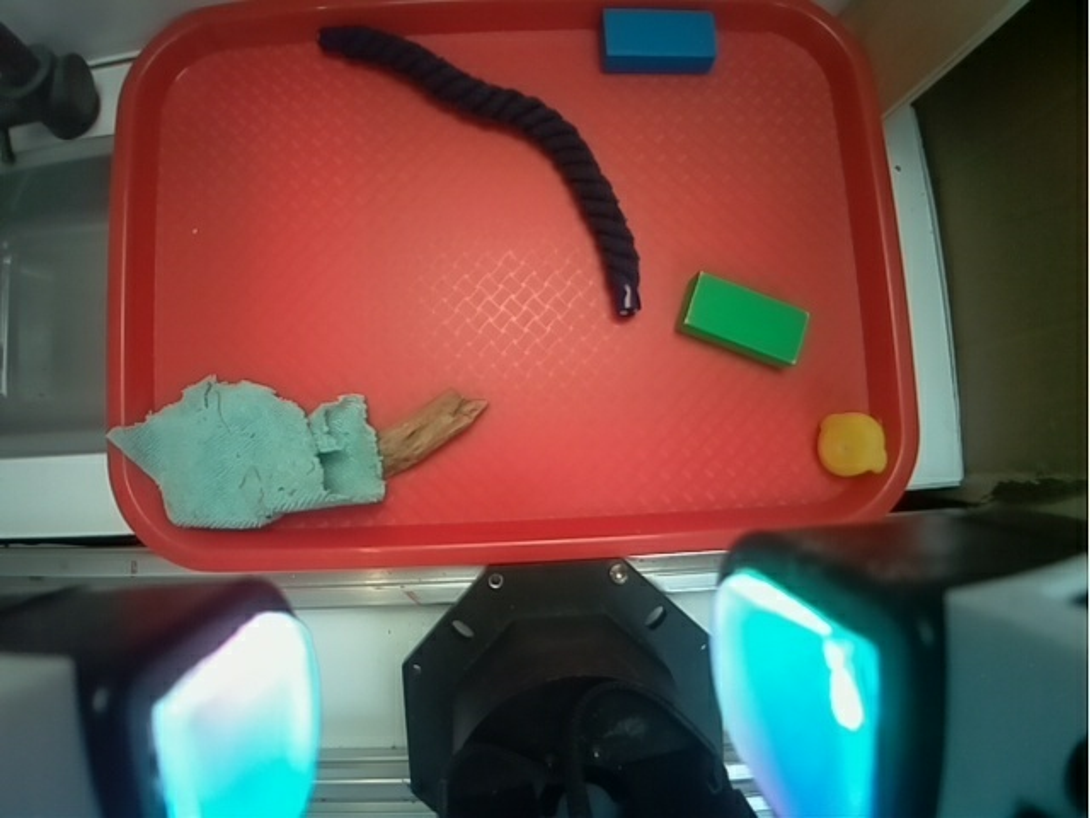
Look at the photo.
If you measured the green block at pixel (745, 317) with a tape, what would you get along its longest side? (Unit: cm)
6.8 centimeters or so.
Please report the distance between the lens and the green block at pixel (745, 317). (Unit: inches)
Maybe 11.8 inches.
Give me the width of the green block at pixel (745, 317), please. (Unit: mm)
Just about 35 millimeters.
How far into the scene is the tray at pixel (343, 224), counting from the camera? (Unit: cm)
30.9 centimeters.
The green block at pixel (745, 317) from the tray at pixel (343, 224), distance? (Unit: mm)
roughly 226 millimeters
